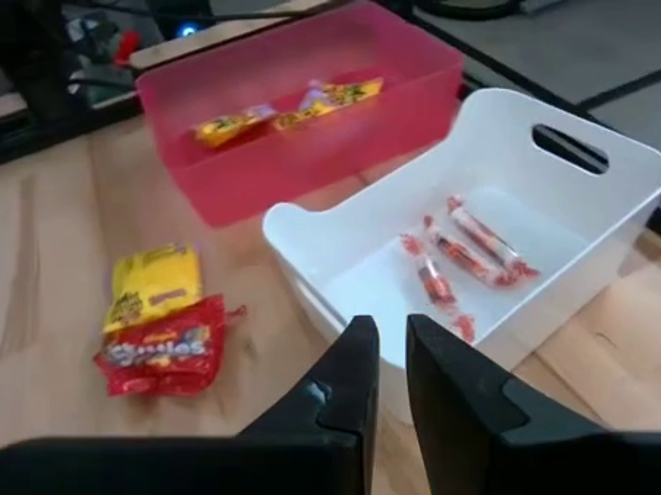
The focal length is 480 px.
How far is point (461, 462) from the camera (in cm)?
7.6
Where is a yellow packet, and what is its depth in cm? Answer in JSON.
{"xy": [155, 276], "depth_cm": 33.1}
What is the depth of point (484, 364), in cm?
8.1
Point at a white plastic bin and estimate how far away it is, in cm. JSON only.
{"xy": [568, 212], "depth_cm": 31.6}
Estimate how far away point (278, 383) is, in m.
0.284
